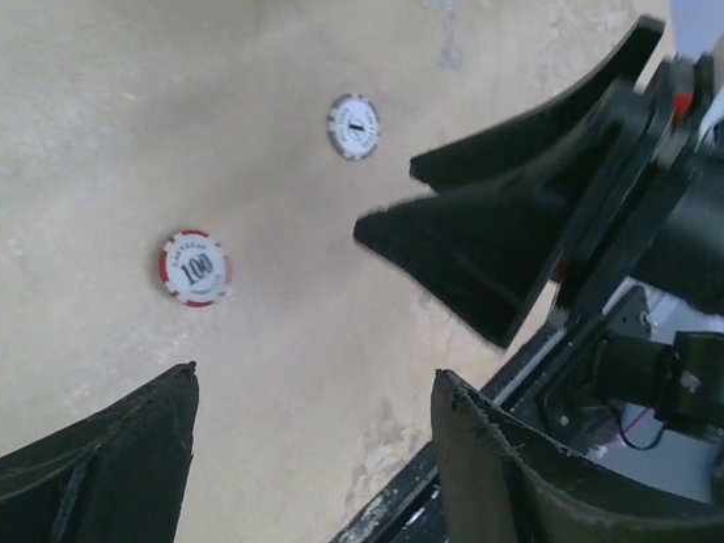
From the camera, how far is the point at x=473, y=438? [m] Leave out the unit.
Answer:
0.101
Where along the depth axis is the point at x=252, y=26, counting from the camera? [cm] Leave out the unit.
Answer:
30.0
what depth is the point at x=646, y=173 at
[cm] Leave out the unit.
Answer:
17.8
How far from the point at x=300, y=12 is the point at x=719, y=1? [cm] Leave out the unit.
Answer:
49.9
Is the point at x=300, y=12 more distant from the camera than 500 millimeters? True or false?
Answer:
False
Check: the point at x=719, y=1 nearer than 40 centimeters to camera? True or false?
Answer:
False
